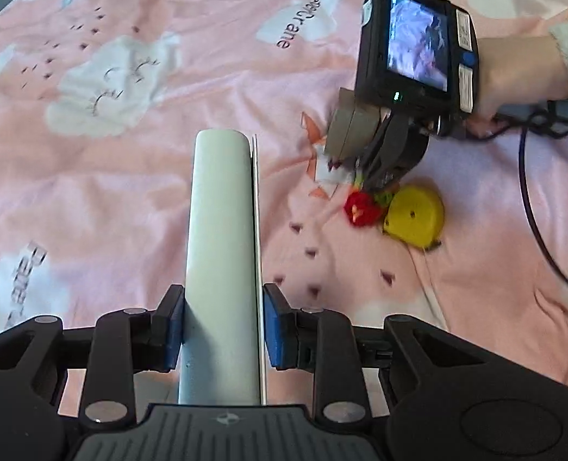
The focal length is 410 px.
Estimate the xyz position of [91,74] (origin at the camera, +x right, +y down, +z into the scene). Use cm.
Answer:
(-26.9, -22.0, 49.9)

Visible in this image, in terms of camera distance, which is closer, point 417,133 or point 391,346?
point 391,346

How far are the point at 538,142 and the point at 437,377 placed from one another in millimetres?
343

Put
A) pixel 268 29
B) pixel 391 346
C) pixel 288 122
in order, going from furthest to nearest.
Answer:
pixel 268 29 > pixel 288 122 > pixel 391 346

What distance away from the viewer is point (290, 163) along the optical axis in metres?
0.40

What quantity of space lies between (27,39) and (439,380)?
2.805 ft

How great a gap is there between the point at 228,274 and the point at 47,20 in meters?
0.80

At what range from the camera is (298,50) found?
1.544 ft

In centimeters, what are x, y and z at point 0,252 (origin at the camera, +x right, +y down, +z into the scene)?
(-29.7, 3.0, 35.4)

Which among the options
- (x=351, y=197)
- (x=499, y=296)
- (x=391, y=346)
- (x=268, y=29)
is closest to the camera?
(x=391, y=346)

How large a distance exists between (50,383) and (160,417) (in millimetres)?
30

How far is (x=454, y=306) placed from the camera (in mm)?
316

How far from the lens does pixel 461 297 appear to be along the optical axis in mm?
316

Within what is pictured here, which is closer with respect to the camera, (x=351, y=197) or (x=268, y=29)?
(x=351, y=197)

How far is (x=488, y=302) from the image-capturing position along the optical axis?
30.7cm

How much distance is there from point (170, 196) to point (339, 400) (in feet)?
1.13

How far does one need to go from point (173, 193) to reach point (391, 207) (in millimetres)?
207

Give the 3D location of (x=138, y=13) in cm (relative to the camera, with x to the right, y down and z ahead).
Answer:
(-23.1, -35.7, 56.8)

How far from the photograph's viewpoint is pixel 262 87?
44.2 centimetres

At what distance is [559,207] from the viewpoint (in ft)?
1.01

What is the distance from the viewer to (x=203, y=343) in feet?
0.42

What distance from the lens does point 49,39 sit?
0.56 metres

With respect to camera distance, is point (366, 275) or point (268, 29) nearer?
point (366, 275)
